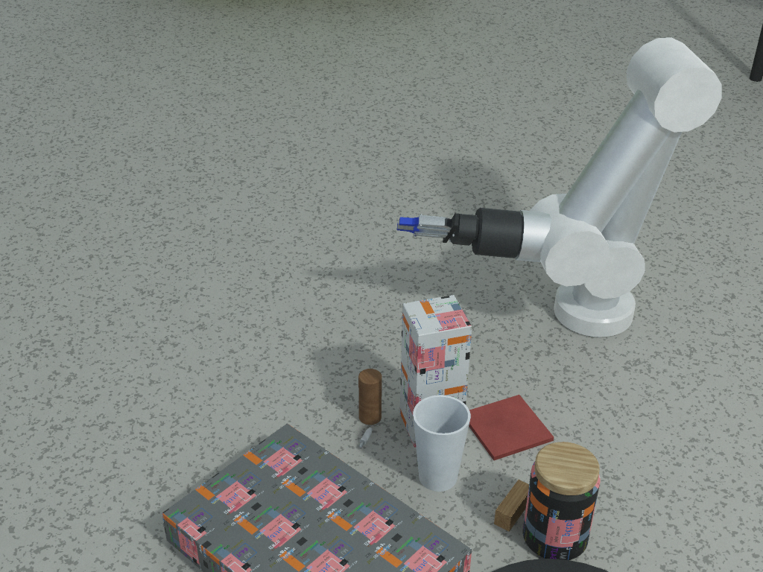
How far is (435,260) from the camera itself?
1.686 metres

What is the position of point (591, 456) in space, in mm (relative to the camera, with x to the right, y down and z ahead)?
(242, 197, 1137)

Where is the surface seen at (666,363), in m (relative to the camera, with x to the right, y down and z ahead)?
(0.425, 0.116, 1.471)

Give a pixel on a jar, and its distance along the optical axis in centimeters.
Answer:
(561,500), 111.0 centimeters

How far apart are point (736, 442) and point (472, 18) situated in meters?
1.563

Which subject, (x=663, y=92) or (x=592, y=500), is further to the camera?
(x=663, y=92)

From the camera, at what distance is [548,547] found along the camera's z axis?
1.161 metres

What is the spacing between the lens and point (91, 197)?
72.57 inches

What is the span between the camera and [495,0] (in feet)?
8.849

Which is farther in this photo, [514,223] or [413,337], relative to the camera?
[514,223]

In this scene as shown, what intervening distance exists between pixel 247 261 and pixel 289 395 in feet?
1.150

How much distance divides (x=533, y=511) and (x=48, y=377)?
73.4 centimetres

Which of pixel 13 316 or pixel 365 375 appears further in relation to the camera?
pixel 13 316

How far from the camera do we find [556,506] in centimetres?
111.7

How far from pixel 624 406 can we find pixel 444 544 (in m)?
0.398

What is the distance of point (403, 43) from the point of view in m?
2.449

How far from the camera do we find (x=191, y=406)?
1.389 meters

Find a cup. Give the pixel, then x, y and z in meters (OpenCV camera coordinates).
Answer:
(437, 446), at (0.069, 0.196, 1.205)

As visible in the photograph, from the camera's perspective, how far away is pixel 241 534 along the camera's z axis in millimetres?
1142
